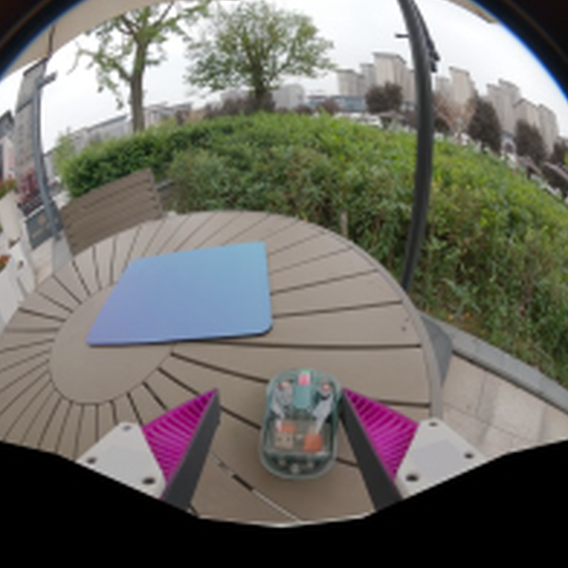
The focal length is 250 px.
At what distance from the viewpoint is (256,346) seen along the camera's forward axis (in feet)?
0.872

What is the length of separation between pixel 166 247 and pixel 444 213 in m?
1.352

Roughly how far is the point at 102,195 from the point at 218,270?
93.0 centimetres

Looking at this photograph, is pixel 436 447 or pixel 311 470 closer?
pixel 436 447

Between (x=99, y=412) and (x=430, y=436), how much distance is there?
0.289m

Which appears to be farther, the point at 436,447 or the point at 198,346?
the point at 198,346

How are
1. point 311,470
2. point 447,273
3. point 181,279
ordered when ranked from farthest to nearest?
point 447,273 > point 181,279 > point 311,470

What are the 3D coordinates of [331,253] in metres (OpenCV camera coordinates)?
(0.077, -0.049, 0.401)

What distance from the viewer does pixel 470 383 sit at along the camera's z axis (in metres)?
0.940

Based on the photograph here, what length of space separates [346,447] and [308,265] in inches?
10.40

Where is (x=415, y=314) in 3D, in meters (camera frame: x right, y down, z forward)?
(0.163, 0.036, 0.282)

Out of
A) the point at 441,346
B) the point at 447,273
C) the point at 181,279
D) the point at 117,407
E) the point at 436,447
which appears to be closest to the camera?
the point at 436,447

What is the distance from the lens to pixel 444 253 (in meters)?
1.186

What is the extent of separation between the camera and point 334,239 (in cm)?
44.1

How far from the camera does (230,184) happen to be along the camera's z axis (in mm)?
2229

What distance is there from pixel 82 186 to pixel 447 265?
3.801 meters

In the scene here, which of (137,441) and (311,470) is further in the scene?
(311,470)

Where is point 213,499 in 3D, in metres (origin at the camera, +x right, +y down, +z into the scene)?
(-0.055, 0.165, 0.134)

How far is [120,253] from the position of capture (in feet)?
1.554

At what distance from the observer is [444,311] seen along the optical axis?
49.44 inches

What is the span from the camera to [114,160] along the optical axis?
242.6 centimetres

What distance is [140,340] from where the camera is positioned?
10.41 inches

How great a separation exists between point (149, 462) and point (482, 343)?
5.110 feet
